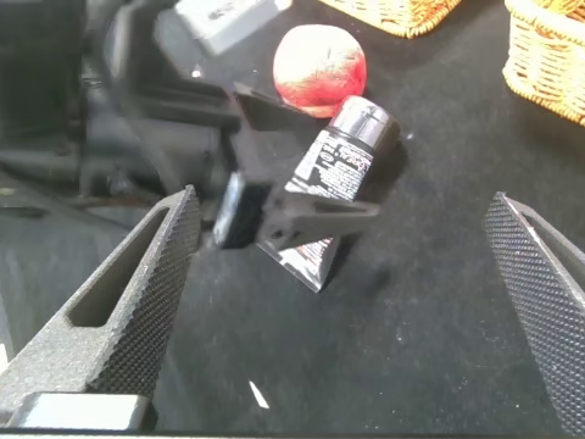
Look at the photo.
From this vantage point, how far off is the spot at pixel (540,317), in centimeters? Estimated at 9.7 centimeters.
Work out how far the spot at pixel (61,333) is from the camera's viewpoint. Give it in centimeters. Roughly 8.5 centimeters.
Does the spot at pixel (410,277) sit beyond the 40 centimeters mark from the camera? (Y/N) N
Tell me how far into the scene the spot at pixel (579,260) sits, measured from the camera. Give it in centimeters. About 9.1 centimeters from the camera.
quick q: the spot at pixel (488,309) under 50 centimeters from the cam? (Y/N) Y
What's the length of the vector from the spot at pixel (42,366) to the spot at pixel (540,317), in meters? 0.113 meters
